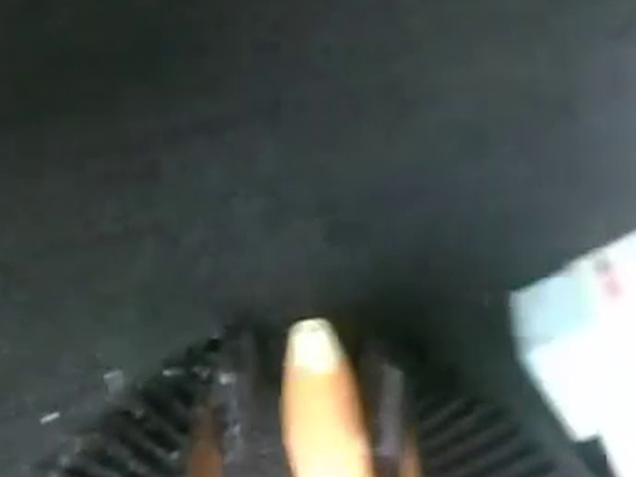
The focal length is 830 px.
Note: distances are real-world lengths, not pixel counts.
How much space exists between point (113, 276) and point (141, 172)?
0.017 meters

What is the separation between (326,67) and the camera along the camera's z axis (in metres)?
0.099

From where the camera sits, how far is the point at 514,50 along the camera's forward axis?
95 millimetres

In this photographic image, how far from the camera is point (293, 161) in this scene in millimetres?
105

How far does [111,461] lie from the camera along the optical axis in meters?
0.101

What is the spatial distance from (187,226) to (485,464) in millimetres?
48

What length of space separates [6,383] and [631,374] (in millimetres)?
89

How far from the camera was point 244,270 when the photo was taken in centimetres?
11.4

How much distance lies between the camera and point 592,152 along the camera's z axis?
10.1 centimetres

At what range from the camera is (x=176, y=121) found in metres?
0.104

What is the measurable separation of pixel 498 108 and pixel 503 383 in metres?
0.042

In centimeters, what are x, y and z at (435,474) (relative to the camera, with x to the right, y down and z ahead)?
(1.4, 2.8, 9.7)

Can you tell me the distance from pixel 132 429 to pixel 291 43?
2.05 inches

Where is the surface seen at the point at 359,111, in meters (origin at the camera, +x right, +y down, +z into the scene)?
(0.005, -0.015, 0.101)

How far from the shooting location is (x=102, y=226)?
0.368ft

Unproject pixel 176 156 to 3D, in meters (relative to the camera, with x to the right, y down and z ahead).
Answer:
(-0.018, -0.010, 0.106)

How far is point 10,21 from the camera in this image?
10.0 cm
